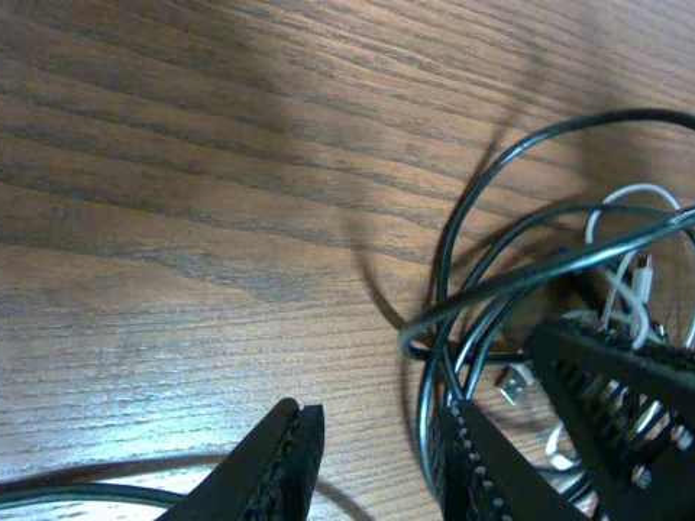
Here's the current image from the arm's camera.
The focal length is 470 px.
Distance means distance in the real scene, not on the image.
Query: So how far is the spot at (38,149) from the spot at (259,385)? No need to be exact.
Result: 0.10 m.
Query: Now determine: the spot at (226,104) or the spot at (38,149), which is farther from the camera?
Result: The spot at (226,104).
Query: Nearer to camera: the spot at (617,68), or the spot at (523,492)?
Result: The spot at (523,492).
